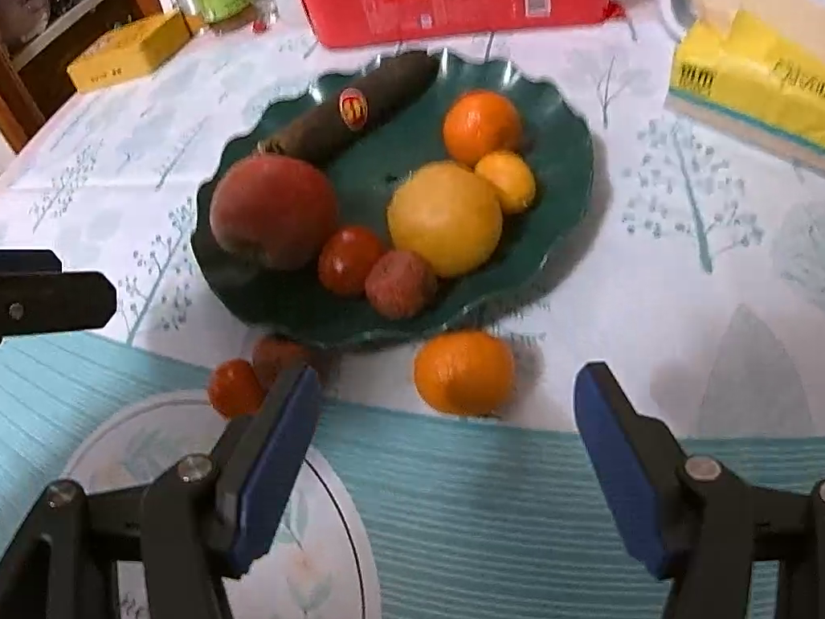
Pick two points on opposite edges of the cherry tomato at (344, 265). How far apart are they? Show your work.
Actual size ≈ 3.5 cm
Endpoints: (332, 292), (364, 227)
Apparent size = √((364 - 332)² + (292 - 227)²) = 72 px
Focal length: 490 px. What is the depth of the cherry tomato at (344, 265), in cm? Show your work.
Depth = focal length × actual size / apparent size = 490 × 3.5 / 72 = 23.8 cm
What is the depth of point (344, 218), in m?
0.278
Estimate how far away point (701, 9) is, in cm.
27.7
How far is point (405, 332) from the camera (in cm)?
20.4
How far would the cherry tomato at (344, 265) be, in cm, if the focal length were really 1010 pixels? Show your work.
Depth = focal length × actual size / apparent size = 1010 × 3.5 / 72 = 49.1 cm
